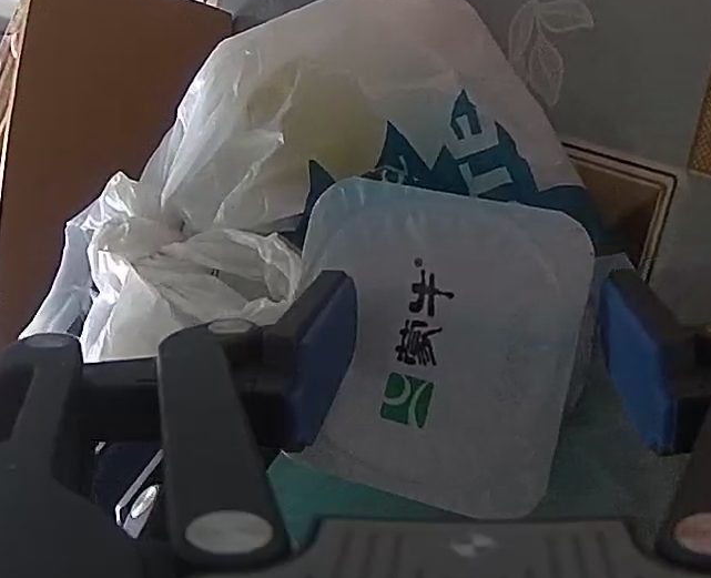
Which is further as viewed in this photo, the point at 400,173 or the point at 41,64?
the point at 41,64

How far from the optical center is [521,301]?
5.59 inches

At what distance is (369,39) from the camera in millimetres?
232

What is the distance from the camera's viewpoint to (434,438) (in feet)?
0.479

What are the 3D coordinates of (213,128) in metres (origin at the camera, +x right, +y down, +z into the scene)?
(-0.043, -0.046, 0.243)

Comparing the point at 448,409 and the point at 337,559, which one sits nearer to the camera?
the point at 337,559

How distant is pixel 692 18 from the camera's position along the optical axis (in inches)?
7.62

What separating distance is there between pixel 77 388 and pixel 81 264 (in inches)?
8.82

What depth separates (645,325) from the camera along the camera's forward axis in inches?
3.85

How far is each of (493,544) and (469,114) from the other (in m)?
0.171

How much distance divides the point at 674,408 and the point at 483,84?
0.152 meters

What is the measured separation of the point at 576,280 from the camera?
139mm

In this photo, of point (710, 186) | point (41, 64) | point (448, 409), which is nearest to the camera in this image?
point (448, 409)

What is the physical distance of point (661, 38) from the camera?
0.202m

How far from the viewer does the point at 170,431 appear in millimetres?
76

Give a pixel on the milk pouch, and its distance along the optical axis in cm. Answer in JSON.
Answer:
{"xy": [452, 340], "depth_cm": 14.6}

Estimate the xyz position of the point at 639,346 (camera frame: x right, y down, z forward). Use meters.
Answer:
(0.034, 0.008, 0.097)

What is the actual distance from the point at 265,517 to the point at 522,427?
8.5 centimetres
